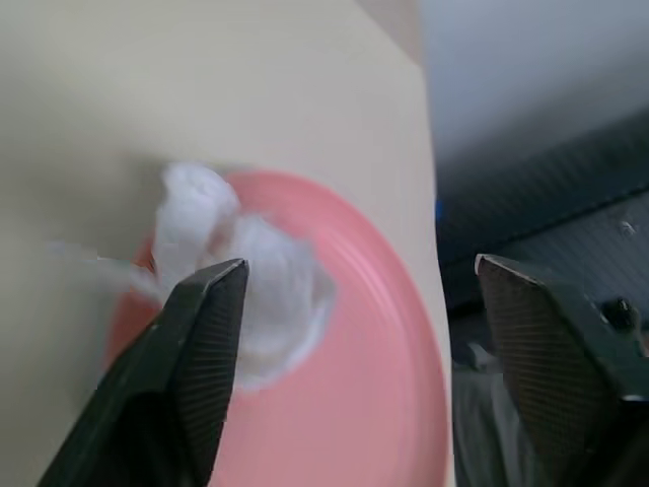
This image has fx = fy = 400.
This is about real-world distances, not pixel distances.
Work out how far point (x=418, y=413) is from point (x=278, y=197).
=> 15.3 cm.
Is point (x=571, y=242) in front of point (x=278, y=197), as seen from the camera?
=> No.
Find the distance between point (x=561, y=422) and the camera.
=> 6.9 cm.
How far away from the viewer does point (x=418, y=413) sit?
=> 24.0 cm.
Hey, which is nearer the camera, point (x=429, y=320) or point (x=563, y=437)?
=> Point (x=563, y=437).
